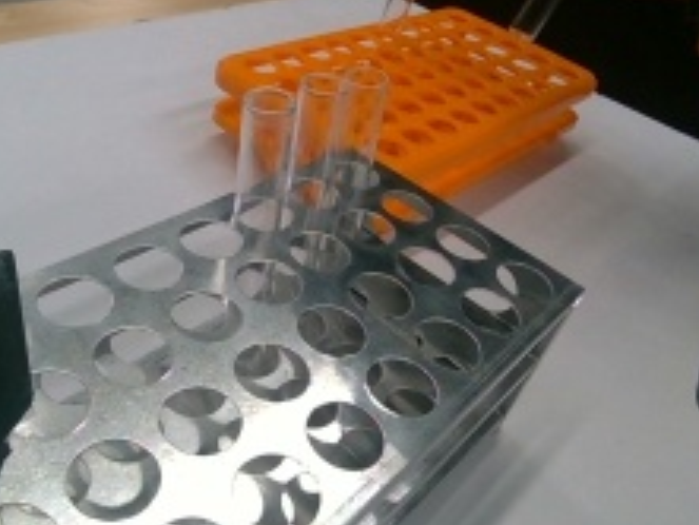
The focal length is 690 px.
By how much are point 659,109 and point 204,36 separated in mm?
847

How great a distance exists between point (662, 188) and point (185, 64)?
329 mm

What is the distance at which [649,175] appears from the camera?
0.486 metres

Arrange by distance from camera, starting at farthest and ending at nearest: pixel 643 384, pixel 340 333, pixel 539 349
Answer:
pixel 643 384 → pixel 539 349 → pixel 340 333

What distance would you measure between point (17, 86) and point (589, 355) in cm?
33.6

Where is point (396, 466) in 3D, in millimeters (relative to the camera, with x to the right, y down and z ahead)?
(10, 46, 157)

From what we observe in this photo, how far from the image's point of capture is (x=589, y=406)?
0.974ft

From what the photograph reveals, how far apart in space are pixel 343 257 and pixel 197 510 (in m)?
0.095

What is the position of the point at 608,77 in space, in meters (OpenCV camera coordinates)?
(0.416, -0.300, 1.148)

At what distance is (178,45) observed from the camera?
46.9 centimetres

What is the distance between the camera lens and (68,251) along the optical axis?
286mm

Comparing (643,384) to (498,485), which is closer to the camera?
(498,485)

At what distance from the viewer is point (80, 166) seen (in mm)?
335

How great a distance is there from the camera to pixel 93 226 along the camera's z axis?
303 mm

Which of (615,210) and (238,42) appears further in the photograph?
(238,42)

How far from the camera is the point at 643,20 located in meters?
1.083

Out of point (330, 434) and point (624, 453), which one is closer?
point (330, 434)

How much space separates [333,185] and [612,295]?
0.196 meters

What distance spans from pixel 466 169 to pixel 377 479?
0.257 meters

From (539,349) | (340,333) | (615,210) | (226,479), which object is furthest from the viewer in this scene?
(615,210)

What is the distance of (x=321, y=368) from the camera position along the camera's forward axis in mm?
171

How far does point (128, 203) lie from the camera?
321mm

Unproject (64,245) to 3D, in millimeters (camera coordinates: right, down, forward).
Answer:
(-124, -8, 288)
